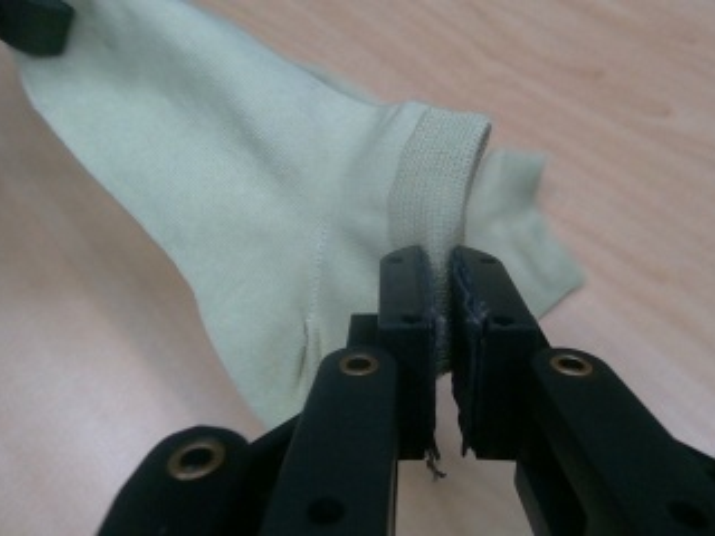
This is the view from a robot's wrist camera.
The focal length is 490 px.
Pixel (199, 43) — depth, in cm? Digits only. 13.3
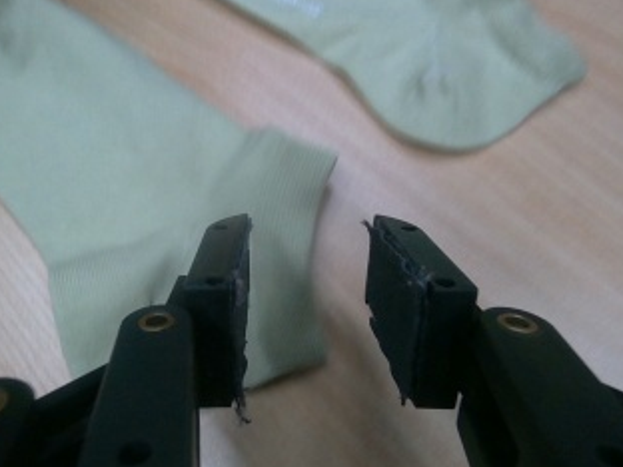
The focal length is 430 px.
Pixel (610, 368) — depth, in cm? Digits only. 12.6
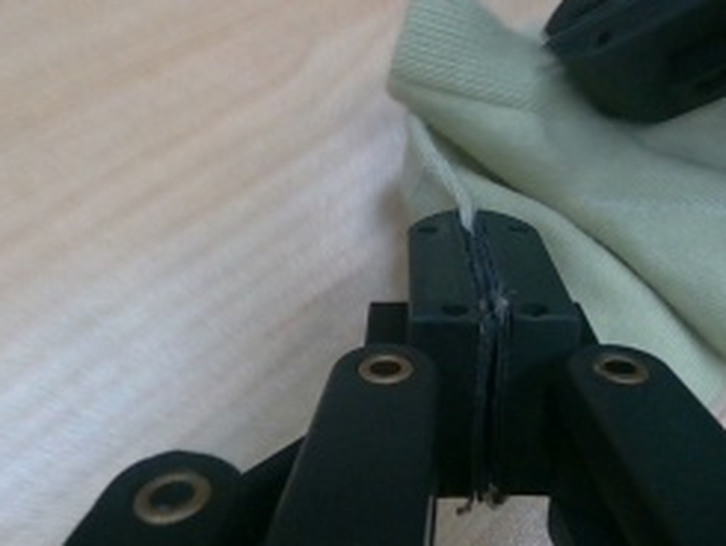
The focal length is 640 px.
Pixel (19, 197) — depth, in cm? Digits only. 13.5
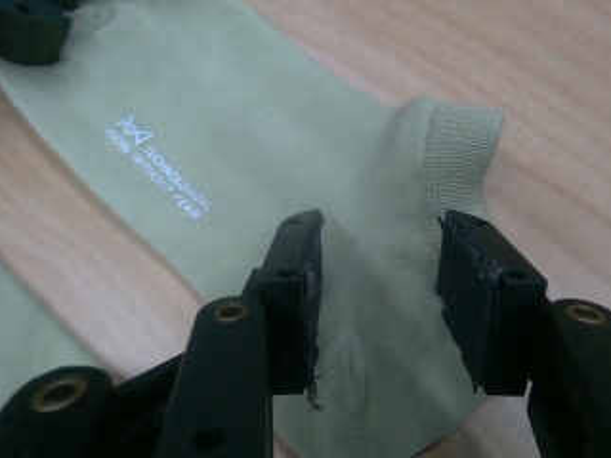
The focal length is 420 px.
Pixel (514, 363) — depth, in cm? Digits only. 7.0
